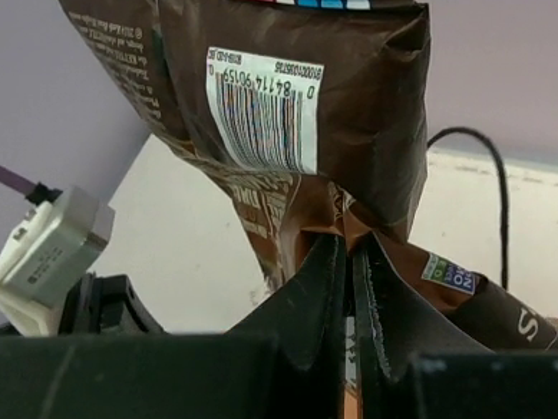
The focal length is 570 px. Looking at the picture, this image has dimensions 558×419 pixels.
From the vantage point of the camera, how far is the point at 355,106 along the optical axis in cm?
10.4

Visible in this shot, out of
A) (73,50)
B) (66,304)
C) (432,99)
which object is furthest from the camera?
(73,50)

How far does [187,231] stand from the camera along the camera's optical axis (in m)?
0.77

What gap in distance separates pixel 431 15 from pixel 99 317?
373 mm

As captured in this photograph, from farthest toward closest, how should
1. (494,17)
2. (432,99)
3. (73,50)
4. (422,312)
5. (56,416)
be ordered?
(73,50) → (432,99) → (494,17) → (422,312) → (56,416)

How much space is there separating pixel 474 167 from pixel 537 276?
14.8 cm

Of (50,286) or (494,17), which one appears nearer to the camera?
(50,286)

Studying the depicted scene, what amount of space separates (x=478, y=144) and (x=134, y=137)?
543 millimetres

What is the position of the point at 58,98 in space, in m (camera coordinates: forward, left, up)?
(0.802, 0.298, 0.152)

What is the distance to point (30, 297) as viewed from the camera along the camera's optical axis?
252 millimetres

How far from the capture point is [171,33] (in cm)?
11.9

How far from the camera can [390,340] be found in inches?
3.01

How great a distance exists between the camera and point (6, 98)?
0.75m

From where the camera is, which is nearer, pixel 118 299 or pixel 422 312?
pixel 422 312

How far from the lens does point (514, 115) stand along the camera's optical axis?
560 mm

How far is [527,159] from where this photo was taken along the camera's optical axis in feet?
1.98

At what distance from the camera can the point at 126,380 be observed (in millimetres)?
35

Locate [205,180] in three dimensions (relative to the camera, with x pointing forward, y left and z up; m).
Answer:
(0.798, 0.099, 0.041)

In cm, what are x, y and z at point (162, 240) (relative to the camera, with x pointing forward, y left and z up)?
(77.8, 15.1, -4.0)

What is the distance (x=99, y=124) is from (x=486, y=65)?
58.0 centimetres

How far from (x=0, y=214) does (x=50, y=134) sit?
12.2cm

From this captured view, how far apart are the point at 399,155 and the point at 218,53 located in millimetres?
42

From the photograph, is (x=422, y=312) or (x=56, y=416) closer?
(x=56, y=416)
